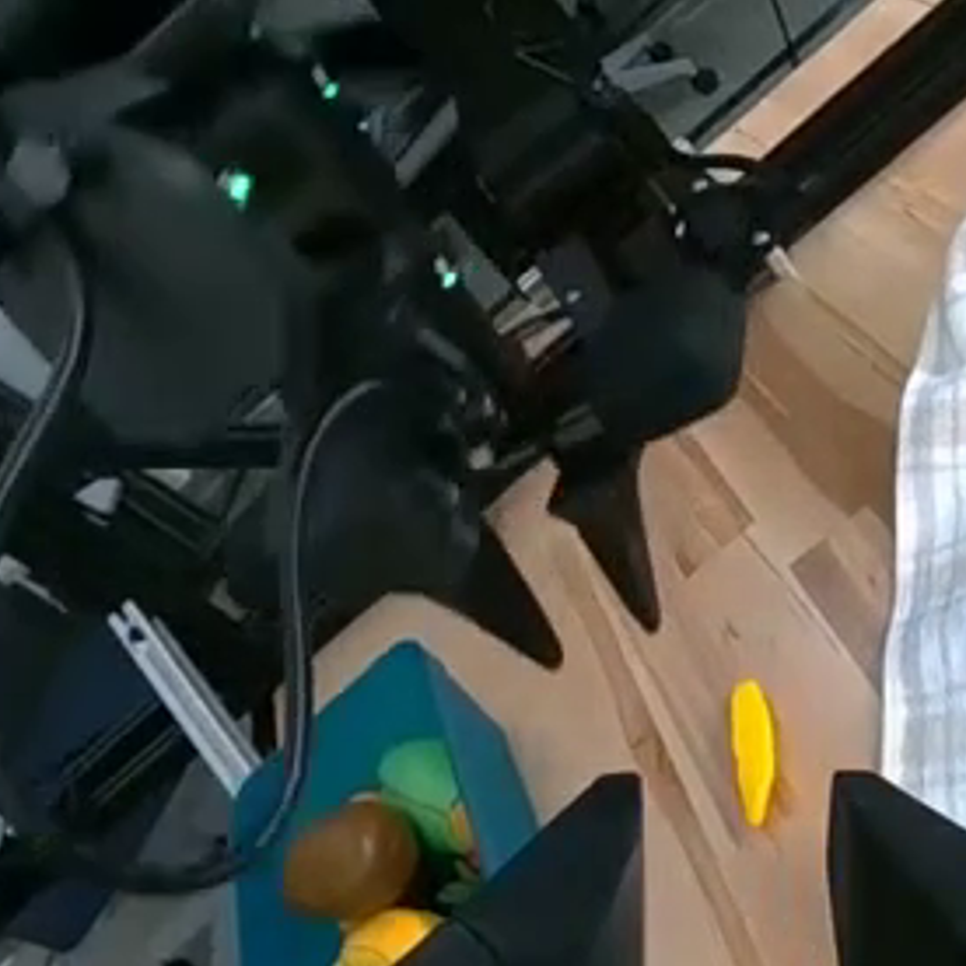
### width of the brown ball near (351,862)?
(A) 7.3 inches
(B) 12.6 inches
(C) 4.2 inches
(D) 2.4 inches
D

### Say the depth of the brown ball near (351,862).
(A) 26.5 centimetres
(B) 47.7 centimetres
B

